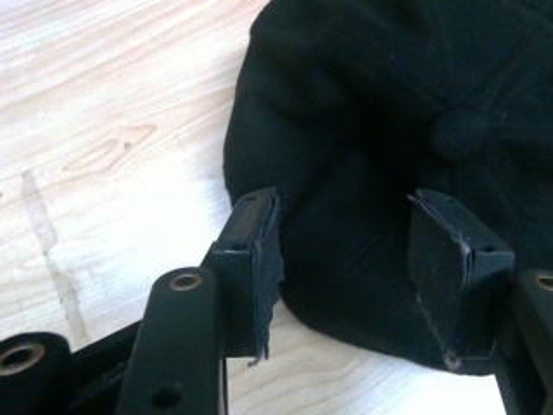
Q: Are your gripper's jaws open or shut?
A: The jaws are open.
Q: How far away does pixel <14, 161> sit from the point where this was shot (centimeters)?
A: about 25.4cm
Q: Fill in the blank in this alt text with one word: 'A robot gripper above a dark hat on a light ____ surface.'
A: wooden
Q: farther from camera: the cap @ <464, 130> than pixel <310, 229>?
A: no
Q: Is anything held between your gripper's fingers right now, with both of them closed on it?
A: No, the fingers are apart and not closed on anything.
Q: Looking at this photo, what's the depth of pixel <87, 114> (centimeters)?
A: about 26.2cm
